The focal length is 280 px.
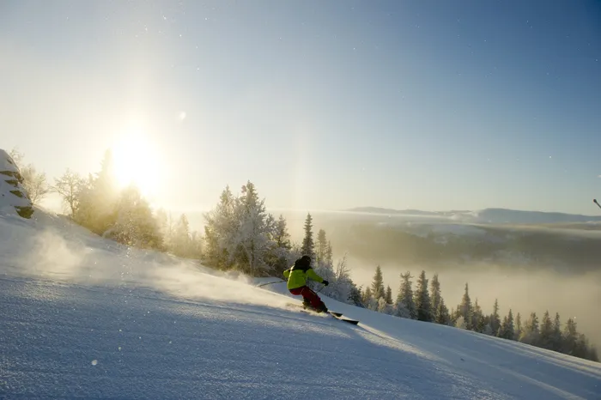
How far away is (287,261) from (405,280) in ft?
101

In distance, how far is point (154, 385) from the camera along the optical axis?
9.34 ft

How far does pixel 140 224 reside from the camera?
3666 cm

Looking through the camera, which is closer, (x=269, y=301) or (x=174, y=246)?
(x=269, y=301)

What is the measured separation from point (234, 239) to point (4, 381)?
109 feet

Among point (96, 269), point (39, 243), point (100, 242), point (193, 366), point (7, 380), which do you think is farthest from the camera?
point (100, 242)

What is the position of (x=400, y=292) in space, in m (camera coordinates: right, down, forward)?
(20.62, 19.03, 58.22)

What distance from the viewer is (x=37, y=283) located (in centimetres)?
491

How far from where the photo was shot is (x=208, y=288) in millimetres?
7793

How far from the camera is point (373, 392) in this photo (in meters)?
3.56

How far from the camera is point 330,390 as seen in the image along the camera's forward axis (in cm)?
342

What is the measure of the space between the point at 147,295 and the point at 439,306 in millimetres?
78802

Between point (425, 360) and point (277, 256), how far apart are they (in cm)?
3417

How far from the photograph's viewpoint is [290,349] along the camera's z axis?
171 inches

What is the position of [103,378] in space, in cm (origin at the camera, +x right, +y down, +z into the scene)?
(-194, 175, 278)

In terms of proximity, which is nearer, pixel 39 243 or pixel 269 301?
pixel 269 301

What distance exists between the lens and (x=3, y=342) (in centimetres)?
297

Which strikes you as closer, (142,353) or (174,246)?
(142,353)

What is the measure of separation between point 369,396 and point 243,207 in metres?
33.7

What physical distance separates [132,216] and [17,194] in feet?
41.4

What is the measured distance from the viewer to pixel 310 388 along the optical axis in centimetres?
336

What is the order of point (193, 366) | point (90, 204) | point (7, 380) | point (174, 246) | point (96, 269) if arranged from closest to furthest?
point (7, 380) < point (193, 366) < point (96, 269) < point (90, 204) < point (174, 246)

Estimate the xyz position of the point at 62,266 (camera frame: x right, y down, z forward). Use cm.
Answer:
(-584, 163, 692)
